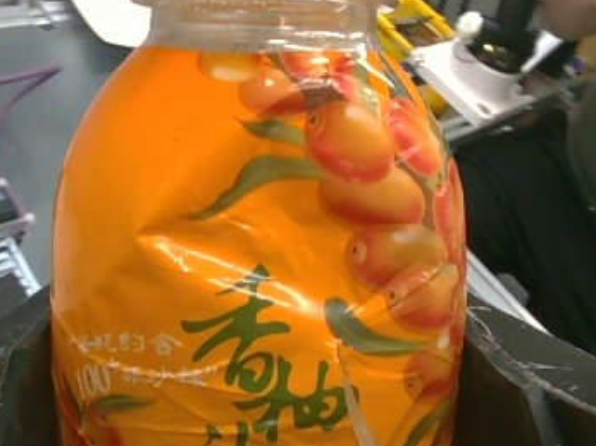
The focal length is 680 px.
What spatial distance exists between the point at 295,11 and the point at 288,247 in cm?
3.3

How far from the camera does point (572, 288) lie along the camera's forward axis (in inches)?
36.04

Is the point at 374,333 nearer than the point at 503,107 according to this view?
Yes

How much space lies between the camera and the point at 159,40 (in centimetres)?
9.7

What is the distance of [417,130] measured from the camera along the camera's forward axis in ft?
0.318

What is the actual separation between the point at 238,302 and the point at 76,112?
2.199 feet

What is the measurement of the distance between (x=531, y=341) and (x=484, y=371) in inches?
0.50

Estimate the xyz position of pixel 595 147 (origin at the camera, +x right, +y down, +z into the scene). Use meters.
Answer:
(0.404, -0.104, 0.931)

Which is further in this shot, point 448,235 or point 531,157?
point 531,157

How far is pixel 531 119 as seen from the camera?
1010mm

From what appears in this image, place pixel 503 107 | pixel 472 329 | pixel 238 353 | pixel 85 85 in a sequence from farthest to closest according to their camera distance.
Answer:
pixel 503 107
pixel 85 85
pixel 472 329
pixel 238 353

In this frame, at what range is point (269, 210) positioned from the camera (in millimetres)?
89

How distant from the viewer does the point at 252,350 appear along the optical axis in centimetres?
8.7

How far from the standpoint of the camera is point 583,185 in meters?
0.944

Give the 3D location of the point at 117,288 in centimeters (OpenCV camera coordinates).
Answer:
(-2.4, 0.9, 9.0)

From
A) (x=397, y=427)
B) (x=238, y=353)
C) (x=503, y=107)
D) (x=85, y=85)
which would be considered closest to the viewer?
(x=397, y=427)

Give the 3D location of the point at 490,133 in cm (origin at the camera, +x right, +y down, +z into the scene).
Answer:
(27.4, -12.9, 97.4)

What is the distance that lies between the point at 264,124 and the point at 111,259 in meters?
0.027

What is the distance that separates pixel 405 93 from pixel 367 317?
3.3 centimetres

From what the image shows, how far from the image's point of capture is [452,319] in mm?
100

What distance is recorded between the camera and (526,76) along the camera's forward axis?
100.0cm

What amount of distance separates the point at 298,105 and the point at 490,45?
94.9cm
